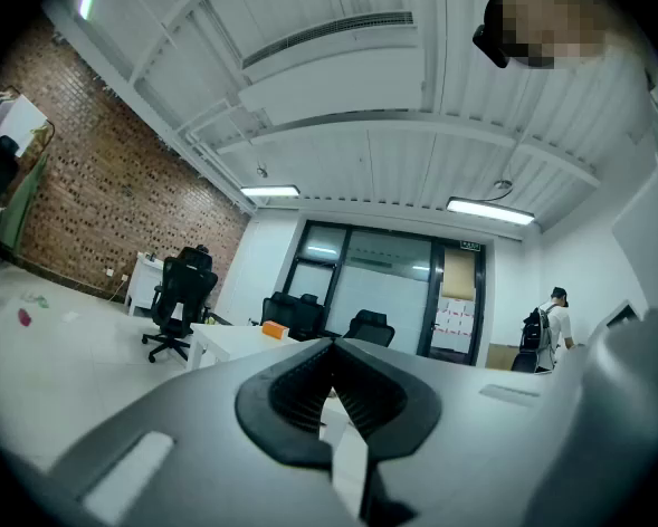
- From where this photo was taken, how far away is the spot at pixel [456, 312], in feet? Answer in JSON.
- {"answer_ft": 7}
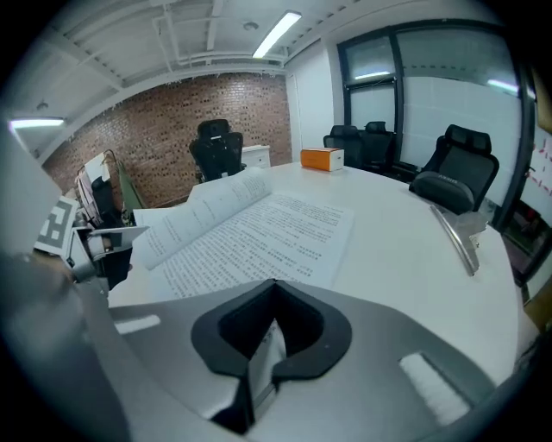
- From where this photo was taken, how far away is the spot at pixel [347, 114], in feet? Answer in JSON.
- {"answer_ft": 6}
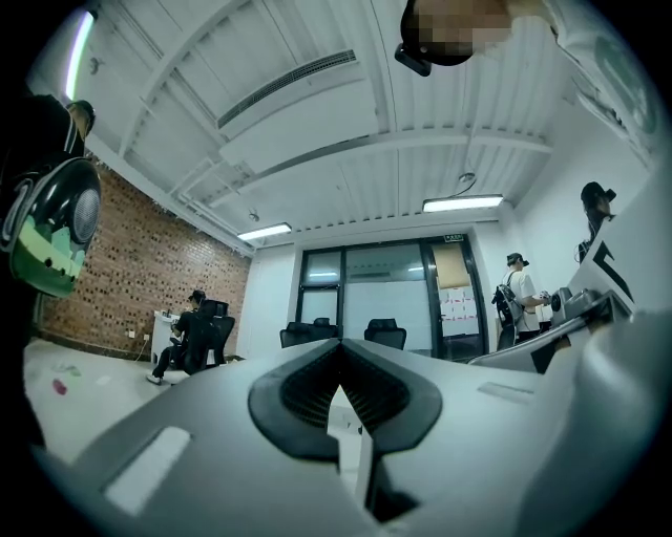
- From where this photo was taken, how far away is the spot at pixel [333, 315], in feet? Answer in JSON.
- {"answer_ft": 10}
